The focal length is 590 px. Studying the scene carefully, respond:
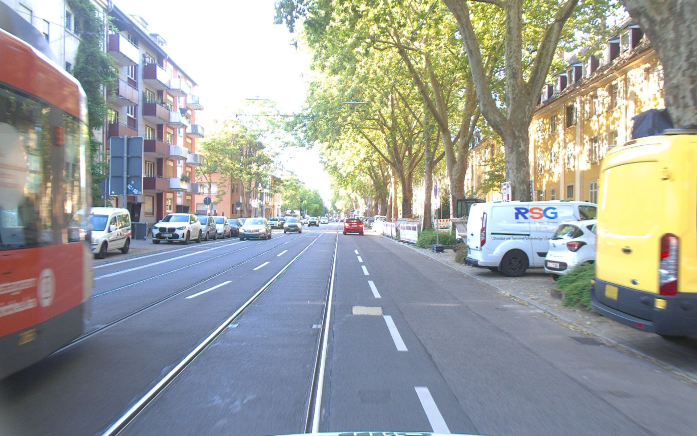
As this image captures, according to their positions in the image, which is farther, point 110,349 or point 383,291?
point 383,291

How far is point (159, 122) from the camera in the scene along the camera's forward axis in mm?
49357

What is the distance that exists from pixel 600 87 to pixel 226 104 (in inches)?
1944

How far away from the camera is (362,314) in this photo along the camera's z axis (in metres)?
9.19

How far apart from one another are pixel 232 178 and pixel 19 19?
68.3 m

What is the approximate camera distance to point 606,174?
25.5 feet

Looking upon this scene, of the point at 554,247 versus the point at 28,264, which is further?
the point at 554,247

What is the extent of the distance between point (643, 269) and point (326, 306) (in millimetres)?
5069

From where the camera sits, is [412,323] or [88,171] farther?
[412,323]

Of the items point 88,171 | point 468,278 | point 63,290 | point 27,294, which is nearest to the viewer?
point 27,294

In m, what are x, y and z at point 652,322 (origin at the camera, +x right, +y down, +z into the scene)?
(3.22, 1.11, 6.34)

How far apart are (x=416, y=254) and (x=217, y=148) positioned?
5018 cm

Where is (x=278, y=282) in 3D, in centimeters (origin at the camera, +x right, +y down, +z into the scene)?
(-173, 149, 1344)

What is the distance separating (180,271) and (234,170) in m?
58.8

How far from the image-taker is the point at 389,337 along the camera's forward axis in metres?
7.45

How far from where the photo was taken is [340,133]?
50.0m

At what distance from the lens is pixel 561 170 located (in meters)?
46.3

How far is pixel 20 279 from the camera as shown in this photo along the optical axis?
15.9 ft

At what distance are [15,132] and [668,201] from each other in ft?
20.7

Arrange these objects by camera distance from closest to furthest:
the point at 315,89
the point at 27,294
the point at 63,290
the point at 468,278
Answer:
1. the point at 27,294
2. the point at 63,290
3. the point at 468,278
4. the point at 315,89

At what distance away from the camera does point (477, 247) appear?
16.1 metres

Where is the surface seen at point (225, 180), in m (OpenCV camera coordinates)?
(-17.39, -4.37, 79.36)

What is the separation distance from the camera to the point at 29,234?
5.18 meters
